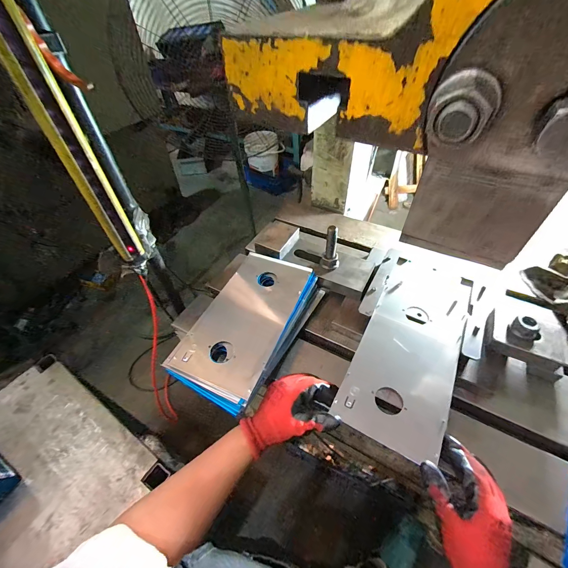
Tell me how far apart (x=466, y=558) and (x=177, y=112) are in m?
2.945

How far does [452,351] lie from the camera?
18.08 inches

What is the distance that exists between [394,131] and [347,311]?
15.57 inches

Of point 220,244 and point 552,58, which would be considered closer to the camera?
point 552,58

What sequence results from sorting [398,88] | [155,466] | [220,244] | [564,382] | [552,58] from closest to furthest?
[552,58], [398,88], [564,382], [155,466], [220,244]

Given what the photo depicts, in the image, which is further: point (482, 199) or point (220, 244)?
point (220, 244)

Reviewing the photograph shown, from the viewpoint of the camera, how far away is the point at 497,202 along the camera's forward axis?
14.46 inches

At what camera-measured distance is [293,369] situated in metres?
0.513

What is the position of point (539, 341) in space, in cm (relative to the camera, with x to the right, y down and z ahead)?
(42.6, 9.6, 47.4)

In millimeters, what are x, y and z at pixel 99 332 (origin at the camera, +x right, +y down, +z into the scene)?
(-836, 218, 1290)

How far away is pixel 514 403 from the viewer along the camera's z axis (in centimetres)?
46.2

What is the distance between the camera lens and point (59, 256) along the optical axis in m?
0.646

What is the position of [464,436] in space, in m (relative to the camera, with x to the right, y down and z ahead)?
(0.282, 0.239, 0.446)

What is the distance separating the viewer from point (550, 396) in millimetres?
463

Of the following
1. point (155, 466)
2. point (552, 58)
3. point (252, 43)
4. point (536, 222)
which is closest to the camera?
point (552, 58)

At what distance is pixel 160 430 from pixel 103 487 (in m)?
0.755

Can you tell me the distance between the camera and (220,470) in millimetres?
384

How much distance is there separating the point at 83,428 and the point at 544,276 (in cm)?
105.9

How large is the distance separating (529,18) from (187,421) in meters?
1.462

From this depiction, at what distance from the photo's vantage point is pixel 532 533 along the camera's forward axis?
1.264 ft

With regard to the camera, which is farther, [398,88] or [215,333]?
[215,333]

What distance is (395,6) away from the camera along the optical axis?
19.3 centimetres

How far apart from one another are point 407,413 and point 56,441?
2.330 ft
